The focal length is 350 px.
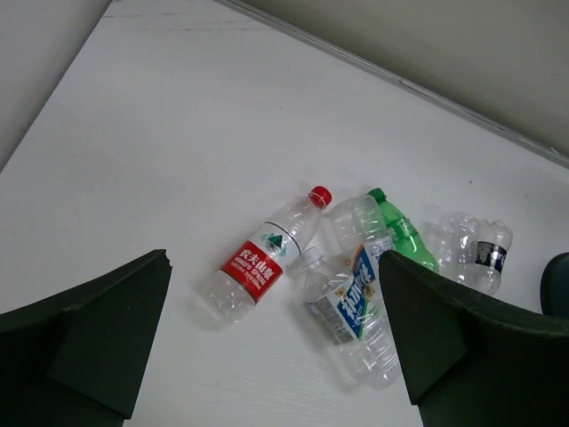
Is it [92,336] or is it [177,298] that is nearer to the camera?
[92,336]

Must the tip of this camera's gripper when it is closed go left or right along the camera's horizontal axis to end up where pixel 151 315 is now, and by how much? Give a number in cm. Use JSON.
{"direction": "left", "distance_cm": 4.5}

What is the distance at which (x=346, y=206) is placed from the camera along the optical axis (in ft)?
1.626

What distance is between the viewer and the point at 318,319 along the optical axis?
1.599 ft

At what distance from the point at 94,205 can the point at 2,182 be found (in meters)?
0.105

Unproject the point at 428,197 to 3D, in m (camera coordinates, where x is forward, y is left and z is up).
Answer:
(0.616, -0.251, 0.038)

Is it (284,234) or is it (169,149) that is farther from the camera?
(169,149)

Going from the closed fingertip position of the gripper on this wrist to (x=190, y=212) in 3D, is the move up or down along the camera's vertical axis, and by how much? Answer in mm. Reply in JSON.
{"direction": "up", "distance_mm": 25}

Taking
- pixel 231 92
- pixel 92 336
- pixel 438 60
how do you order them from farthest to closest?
pixel 438 60 → pixel 231 92 → pixel 92 336

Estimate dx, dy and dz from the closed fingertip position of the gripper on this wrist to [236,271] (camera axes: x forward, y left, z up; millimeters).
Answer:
(266, 55, -47)

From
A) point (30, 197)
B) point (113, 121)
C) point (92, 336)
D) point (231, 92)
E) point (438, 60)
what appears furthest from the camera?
point (438, 60)

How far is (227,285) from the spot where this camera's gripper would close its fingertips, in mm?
277

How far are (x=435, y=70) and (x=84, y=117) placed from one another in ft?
2.125

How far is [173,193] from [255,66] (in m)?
0.267

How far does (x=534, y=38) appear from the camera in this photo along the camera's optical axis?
0.599 metres

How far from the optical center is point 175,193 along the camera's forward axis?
47.8cm

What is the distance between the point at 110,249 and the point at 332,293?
0.933 feet

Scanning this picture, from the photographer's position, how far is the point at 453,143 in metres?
0.678

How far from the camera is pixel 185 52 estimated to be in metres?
0.550

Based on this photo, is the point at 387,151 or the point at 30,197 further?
the point at 387,151

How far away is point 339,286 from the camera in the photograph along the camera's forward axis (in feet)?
1.461

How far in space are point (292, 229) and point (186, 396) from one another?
0.238 meters

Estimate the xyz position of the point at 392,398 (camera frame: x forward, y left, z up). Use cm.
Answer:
(48.7, -14.9, -25.4)

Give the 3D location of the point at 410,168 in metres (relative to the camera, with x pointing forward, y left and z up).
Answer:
(0.624, -0.221, 0.090)

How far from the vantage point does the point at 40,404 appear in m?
0.074

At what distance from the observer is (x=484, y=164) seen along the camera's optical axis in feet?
2.259

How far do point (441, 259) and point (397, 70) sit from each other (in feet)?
1.333
